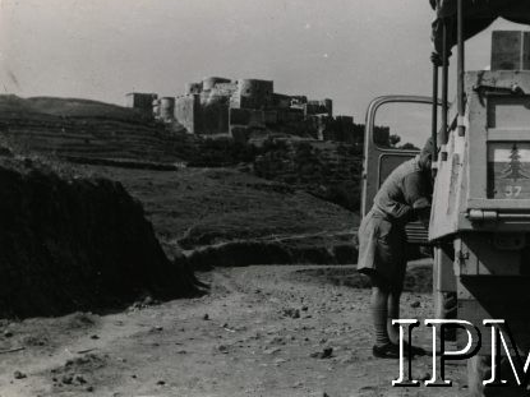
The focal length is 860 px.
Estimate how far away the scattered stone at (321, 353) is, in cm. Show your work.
Endpoints: (309, 355), (333, 351)
Real span: about 20.7 cm
Span in pixels = sqrt((333 - 309)^2 + (355 - 351)^2) = 24 px
Depth = focal length * real span / span in pixels = 860 * 20.7 / 24 = 741.8 cm
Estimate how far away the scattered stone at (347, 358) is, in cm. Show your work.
Endpoints: (338, 359), (358, 357)
Real span: about 18.0 cm
Span in pixels = sqrt((358 - 338)^2 + (359 - 357)^2) = 20 px
Depth = focal length * real span / span in pixels = 860 * 18.0 / 20 = 774.0 cm
